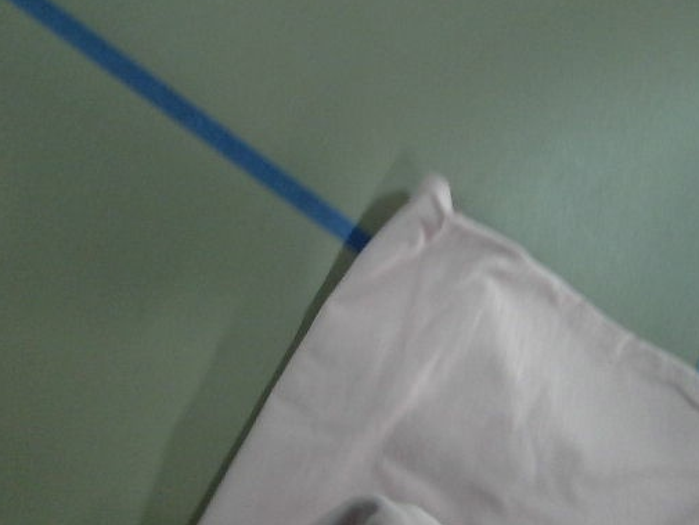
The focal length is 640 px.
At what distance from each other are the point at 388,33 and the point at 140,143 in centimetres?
12.3

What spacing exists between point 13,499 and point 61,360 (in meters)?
0.05

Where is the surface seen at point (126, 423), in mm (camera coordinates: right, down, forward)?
(-84, 60, 244)

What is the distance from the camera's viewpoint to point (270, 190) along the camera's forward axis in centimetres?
26.8

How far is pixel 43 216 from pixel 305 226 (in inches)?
3.97

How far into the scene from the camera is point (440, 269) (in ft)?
0.91

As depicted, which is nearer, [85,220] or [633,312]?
[85,220]

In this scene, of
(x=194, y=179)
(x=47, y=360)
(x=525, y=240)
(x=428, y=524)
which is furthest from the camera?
(x=525, y=240)

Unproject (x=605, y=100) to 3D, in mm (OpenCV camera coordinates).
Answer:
(130, -82, 324)

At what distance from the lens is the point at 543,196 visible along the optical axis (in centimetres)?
30.6

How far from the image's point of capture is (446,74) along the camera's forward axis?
0.30 m

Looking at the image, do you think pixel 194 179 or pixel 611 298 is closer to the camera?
pixel 194 179

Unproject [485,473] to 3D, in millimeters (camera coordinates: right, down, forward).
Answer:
(56, 87, 270)

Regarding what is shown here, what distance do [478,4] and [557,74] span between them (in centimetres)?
5.2

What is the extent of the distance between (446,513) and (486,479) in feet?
0.07

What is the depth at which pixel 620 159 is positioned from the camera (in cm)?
32.1

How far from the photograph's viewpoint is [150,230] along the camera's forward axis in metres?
0.25

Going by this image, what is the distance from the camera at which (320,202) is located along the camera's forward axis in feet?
0.90

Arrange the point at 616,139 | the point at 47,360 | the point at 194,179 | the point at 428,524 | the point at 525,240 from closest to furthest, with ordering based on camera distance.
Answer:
1. the point at 428,524
2. the point at 47,360
3. the point at 194,179
4. the point at 525,240
5. the point at 616,139

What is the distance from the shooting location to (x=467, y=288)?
0.901 feet

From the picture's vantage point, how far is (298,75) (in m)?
0.28

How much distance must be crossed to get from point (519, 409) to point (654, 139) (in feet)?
0.52

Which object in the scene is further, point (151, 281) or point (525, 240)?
point (525, 240)
